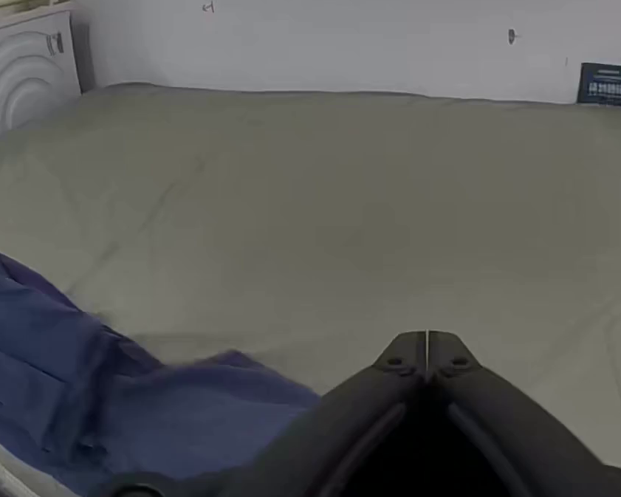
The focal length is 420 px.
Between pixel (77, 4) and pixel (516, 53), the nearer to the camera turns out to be pixel (516, 53).
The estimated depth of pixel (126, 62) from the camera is 5 ft.
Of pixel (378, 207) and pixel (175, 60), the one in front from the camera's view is pixel (378, 207).
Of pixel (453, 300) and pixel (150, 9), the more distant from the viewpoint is pixel (150, 9).
